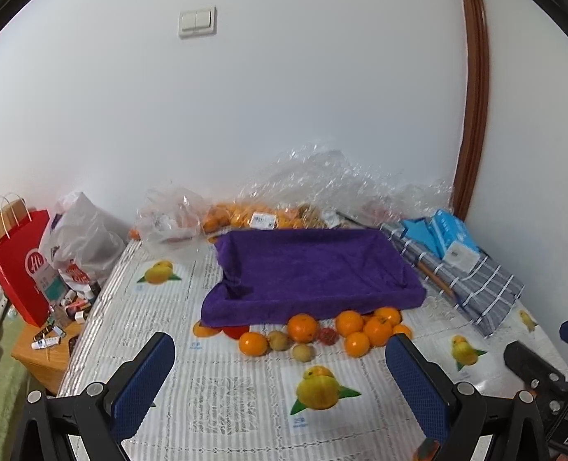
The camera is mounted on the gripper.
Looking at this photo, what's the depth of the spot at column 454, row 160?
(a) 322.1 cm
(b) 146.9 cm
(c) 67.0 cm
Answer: (c) 67.0 cm
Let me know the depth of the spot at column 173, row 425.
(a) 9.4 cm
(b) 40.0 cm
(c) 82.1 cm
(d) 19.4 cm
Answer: (d) 19.4 cm
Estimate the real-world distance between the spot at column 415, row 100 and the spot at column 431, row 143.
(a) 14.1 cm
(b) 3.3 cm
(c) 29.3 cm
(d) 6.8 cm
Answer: (a) 14.1 cm
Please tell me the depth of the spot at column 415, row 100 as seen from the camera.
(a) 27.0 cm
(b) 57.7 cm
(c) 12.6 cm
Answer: (b) 57.7 cm
